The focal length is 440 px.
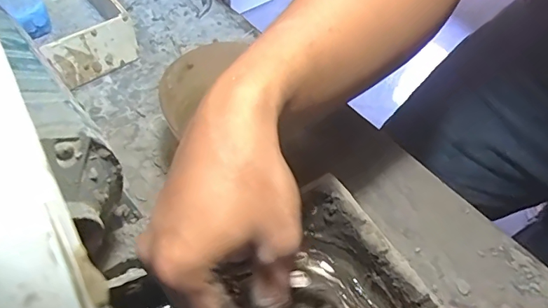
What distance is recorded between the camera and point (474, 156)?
1.661 ft

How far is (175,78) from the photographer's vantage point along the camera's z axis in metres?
0.40

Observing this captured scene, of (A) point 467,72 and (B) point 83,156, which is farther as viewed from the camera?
(A) point 467,72

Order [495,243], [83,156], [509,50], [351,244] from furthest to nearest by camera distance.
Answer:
[509,50] > [495,243] > [351,244] > [83,156]

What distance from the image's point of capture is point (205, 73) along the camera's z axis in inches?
17.09

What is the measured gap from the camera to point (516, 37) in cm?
47.7

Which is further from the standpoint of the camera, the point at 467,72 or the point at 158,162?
the point at 467,72

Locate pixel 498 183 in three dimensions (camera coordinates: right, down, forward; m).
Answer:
(0.241, 0.031, 0.507)

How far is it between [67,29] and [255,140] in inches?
16.71

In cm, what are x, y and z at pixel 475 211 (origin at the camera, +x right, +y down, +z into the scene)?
(18.9, 5.4, 44.2)

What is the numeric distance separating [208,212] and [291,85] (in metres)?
0.09

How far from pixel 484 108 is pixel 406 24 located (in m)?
0.22

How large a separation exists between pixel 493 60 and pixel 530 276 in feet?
0.72

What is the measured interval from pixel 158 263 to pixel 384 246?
0.653 ft

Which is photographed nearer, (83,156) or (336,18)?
(83,156)

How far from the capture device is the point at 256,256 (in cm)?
22.8

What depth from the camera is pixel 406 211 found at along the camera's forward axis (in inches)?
17.31

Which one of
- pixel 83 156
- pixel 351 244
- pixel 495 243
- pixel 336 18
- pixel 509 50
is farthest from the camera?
pixel 509 50

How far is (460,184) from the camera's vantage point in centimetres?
53.6

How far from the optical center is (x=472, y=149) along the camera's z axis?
507 millimetres

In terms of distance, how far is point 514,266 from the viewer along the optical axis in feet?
1.36

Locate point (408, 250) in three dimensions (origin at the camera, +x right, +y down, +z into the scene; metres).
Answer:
(0.120, 0.087, 0.417)

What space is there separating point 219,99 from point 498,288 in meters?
0.31
